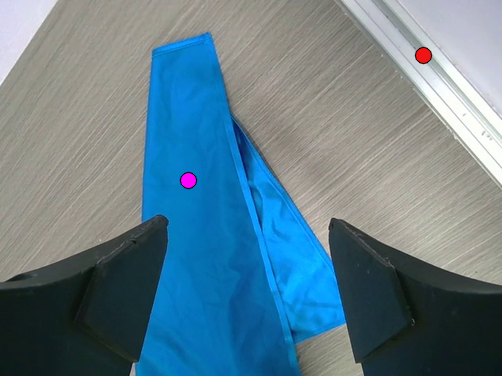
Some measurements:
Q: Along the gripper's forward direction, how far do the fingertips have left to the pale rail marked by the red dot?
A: ~223 millimeters
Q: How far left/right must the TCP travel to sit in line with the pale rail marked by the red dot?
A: 178 millimeters to the right
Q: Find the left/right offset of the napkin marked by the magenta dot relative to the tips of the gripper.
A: 77 millimeters to the left
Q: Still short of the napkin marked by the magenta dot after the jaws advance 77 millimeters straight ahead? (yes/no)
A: yes
